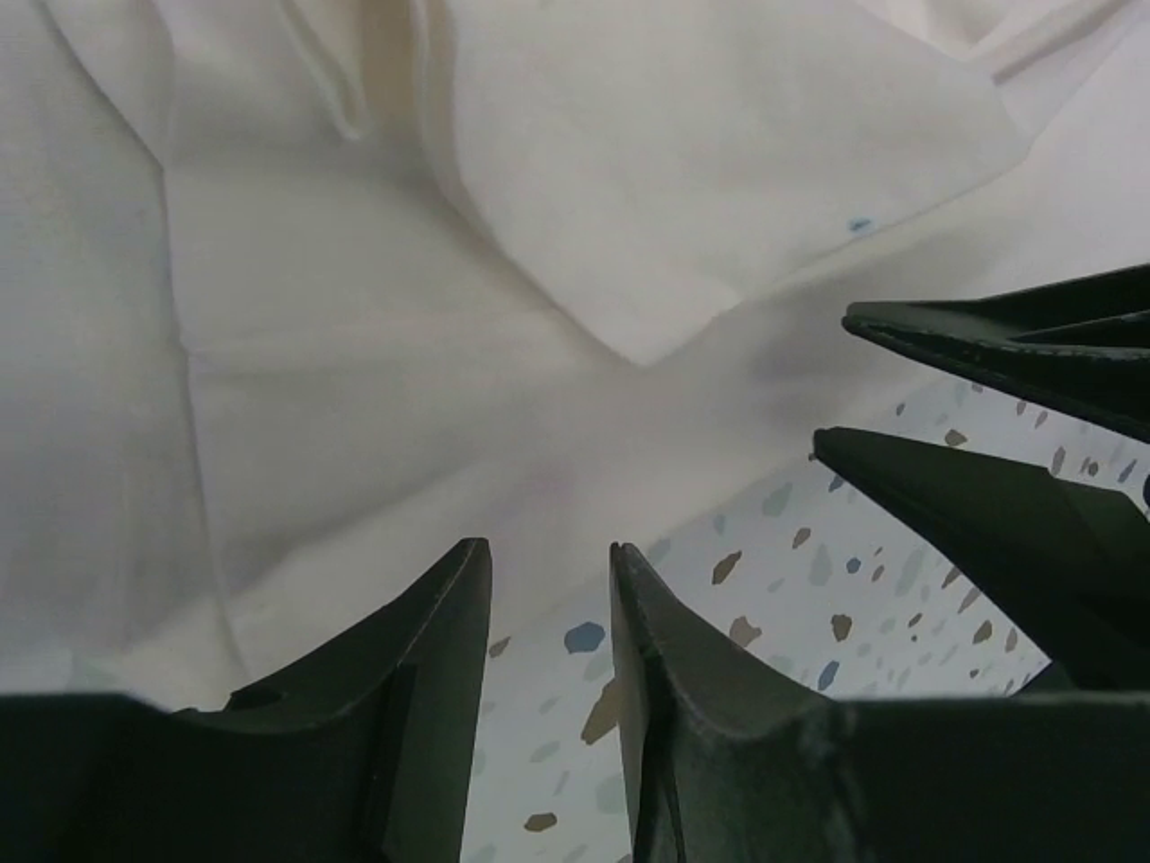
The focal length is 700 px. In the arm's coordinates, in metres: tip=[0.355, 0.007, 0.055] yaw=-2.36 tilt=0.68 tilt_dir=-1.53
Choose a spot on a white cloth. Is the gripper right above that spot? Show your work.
White cloth: at (398, 400)
Spot straight below the gripper: (468, 473)
Gap right in the image: about -0.018 m
Gap up in the image: about 0.023 m
Image right, in the arm's axes = (cos(yaw), sin(yaw)) = (cos(-2.36), sin(-2.36)) = (-0.710, -0.704)
Image up, in the arm's axes = (-sin(yaw), cos(yaw)) = (0.704, -0.710)
Move = gap right * image right + gap up * image up = -0.018 * (-0.710, -0.704) + 0.023 * (0.704, -0.710) = (0.029, -0.004) m
Target = tip + move = (0.355, 0.007) + (0.029, -0.004) = (0.384, 0.003) m
Distance to move = sqrt(0.029^2 + (-0.004)^2) = 0.029 m
Lined up (within 0.02 m)? 0.029 >= 0.02, so no
